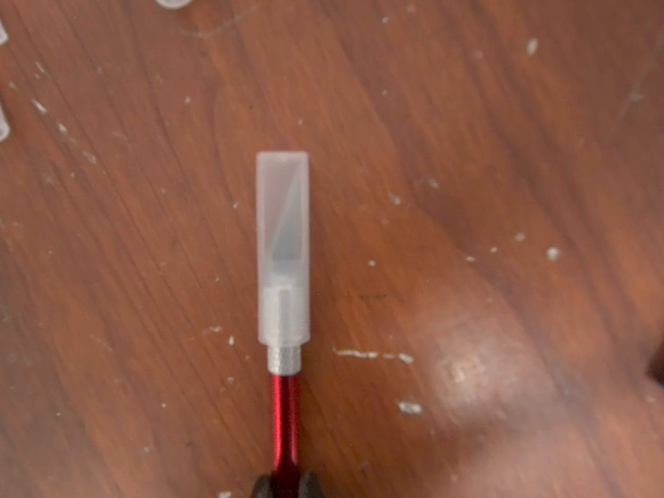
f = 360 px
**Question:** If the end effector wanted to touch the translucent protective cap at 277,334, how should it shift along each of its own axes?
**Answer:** Left: 0.3 centimetres, up: 3.9 centimetres, forward: 0.9 centimetres.

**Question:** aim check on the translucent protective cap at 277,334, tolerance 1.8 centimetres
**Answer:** Nope.

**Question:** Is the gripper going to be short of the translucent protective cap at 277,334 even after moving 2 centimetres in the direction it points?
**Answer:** Nope.

